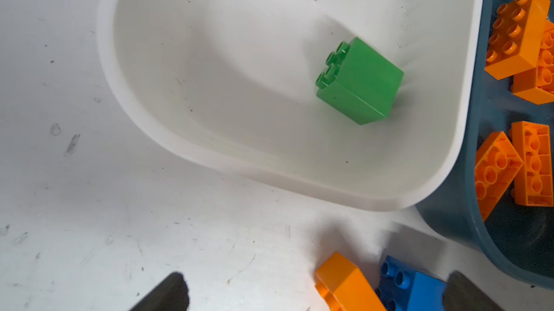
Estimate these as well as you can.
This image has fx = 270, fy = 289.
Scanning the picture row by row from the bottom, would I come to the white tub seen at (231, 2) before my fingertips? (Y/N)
N.

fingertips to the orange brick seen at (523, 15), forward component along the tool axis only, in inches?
6.6

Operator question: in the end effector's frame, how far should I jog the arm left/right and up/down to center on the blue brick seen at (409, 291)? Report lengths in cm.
right 5.7, down 6.1

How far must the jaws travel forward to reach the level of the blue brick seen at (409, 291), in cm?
3.8

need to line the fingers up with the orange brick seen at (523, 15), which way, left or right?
right

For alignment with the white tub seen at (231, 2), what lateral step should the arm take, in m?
left 0.050

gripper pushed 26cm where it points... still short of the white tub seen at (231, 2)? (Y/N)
N.

